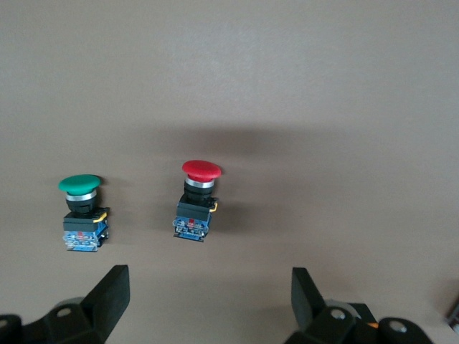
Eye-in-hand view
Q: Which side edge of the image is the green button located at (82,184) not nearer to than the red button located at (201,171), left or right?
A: right
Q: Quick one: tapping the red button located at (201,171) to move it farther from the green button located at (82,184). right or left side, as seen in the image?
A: left
